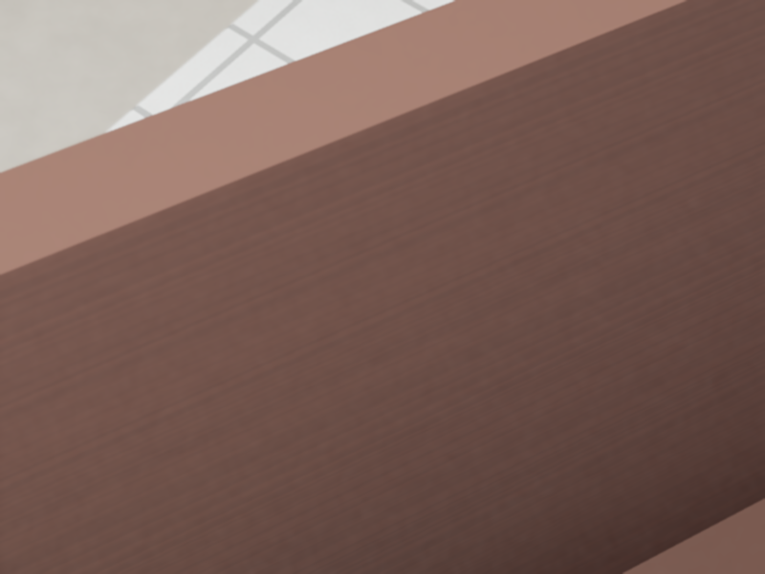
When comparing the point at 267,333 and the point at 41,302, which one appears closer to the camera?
the point at 41,302

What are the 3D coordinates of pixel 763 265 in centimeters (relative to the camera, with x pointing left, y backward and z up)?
(-6.9, -26.1, 0.4)

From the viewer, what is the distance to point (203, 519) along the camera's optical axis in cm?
22.7

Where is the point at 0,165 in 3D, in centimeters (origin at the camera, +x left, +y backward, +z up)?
(42.7, -160.1, 13.6)

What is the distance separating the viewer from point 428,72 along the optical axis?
0.574 ft

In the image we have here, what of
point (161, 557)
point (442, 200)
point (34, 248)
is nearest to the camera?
point (34, 248)

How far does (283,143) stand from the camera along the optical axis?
16.8 cm

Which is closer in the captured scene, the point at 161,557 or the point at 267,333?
the point at 267,333

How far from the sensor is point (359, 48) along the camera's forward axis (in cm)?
17.7

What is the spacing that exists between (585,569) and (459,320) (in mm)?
152

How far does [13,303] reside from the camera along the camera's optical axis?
0.532 feet

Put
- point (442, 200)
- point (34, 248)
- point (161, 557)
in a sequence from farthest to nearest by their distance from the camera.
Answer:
point (161, 557) → point (442, 200) → point (34, 248)

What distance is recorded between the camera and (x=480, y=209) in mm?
197

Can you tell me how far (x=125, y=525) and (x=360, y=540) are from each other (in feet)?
0.20

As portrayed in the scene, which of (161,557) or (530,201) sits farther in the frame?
(161,557)

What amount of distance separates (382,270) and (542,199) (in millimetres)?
26

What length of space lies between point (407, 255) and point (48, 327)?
0.170 feet

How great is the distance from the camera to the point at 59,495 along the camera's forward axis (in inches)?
7.85

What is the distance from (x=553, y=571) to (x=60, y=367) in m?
0.19

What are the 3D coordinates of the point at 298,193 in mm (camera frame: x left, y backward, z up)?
(10, -173, 11)

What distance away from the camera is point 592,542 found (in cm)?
33.8

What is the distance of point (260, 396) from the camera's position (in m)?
0.21

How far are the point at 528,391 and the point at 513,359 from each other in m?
0.01
